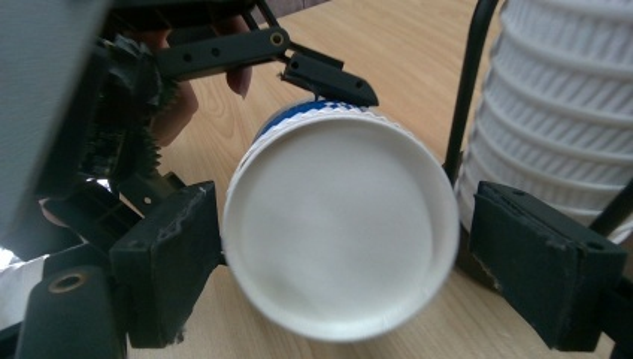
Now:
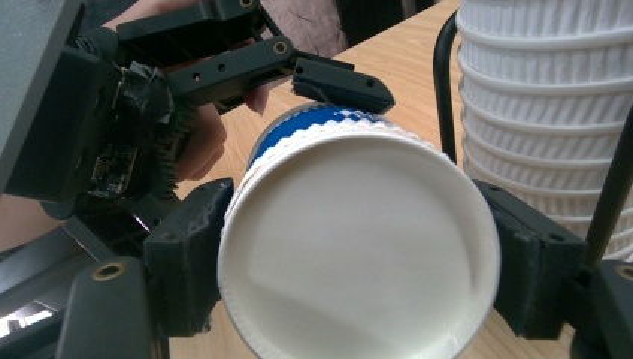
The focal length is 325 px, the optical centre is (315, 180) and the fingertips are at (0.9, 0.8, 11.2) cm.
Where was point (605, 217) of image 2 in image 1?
[618, 212]
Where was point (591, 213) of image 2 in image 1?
[601, 207]
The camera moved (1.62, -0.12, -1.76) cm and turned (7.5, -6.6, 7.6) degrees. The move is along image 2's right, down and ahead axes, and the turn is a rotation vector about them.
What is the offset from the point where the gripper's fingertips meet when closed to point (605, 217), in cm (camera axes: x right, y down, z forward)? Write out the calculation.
In image 1: (618, 212)
Lens distortion: small
Corrected for the turn = (618, 212) rotated by (-7.5, 6.6, -7.6) degrees = (707, 213)
Disparity in x = 707 − 605 = 102 px
Pixels from centre = 707 − 315 = 392 px
Depth = (focal length × move right − pixels from centre × move ahead) ÷ disparity = (325 × 1.62 − 392 × (-1.76)) ÷ 102 = (526.5 − (-689.92)) ÷ 102 = 1216.42 ÷ 102 = 11.9 cm
Right of the camera = (x − centre x) × depth ÷ focal length = (605 − 315) × 11.9 ÷ 325 = 10.6 cm
Down from the camera = (y − centre y) × depth ÷ focal length = (217 − 180) × 11.9 ÷ 325 = 1.4 cm
From the fingertips = (right, down, depth) − fingertips = (10.6, 1.4, 11.9) − (0.9, 0.8, 11.2) = (9.7, 0.6, 0.7) cm
Between the fingers? no
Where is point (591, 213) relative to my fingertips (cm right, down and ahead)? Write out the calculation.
In image 1: (601, 207)
Lens distortion: small
Corrected for the turn = (601, 207) rotated by (-7.5, 6.6, -7.6) degrees = (684, 210)
Disparity in x = 684 − 591 = 93 px
Pixels from centre = 684 − 315 = 369 px
Depth = (focal length × move right − pixels from centre × move ahead) ÷ disparity = (325 × 1.62 − 369 × (-1.76)) ÷ 93 = (526.5 − (-649.44)) ÷ 93 = 1175.94 ÷ 93 = 12.6 cm
Right of the camera = (x − centre x) × depth ÷ focal length = (591 − 315) × 12.6 ÷ 325 = 10.7 cm
Down from the camera = (y − centre y) × depth ÷ focal length = (213 − 180) × 12.6 ÷ 325 = 1.3 cm
From the fingertips = (right, down, depth) − fingertips = (10.7, 1.3, 12.6) − (0.9, 0.8, 11.2) = (9.8, 0.5, 1.4) cm
Between the fingers? no
